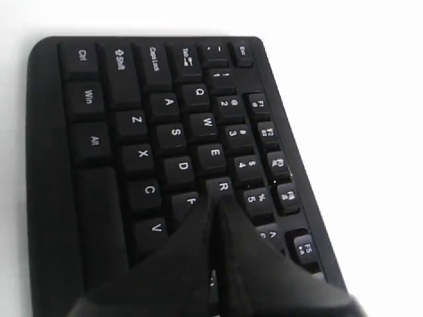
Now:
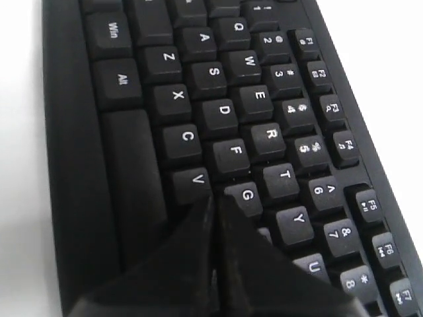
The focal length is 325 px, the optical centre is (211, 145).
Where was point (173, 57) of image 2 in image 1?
[140, 120]
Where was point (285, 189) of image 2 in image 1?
hidden
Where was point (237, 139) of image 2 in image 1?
[193, 192]
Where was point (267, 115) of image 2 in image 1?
[220, 170]
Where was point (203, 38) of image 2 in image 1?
[167, 102]
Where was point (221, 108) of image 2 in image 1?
[180, 164]
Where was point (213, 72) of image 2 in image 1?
[174, 133]
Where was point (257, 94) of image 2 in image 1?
[212, 151]
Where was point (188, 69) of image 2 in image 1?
[153, 130]
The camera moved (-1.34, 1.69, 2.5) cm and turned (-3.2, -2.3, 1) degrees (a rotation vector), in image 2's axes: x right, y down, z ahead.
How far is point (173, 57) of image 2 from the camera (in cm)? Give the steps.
In image 1: (140, 120)
Lens distortion: small
With the camera's turn undone = (140, 120) rotated by (3.2, 2.3, -1) degrees = (153, 103)
Parallax in y = 103 − 57 = 46 px
Pixels from centre = 103 − 145 = -42 px
Depth = (focal length × move down − pixels from centre × move ahead) / parallax = (325 × 1.69 − (-42) × 2.5) / 46 = (549.25 − (-105)) / 46 = 654.25 / 46 = 14.2 cm
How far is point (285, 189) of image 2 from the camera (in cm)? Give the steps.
In image 1: hidden, so can't triangulate
Estimated depth ≈ 13.7 cm
